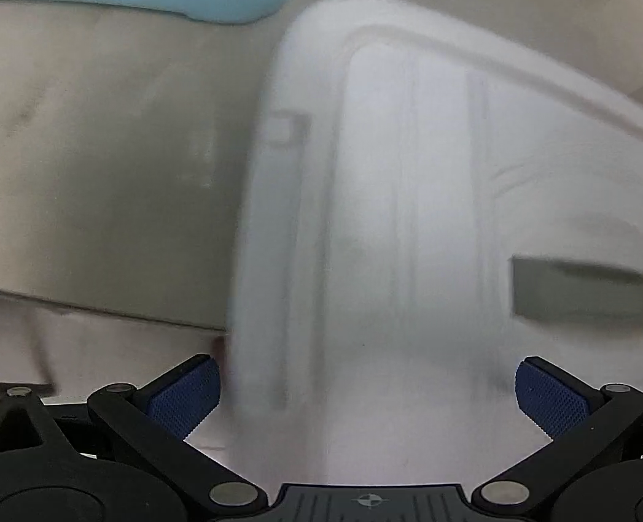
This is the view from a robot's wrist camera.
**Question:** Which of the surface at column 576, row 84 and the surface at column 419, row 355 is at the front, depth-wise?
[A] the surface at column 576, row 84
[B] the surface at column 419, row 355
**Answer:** B

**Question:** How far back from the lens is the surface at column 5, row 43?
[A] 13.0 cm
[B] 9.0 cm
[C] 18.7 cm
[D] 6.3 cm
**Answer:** A

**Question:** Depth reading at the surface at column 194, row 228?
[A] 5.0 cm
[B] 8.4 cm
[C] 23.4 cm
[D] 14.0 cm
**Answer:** D

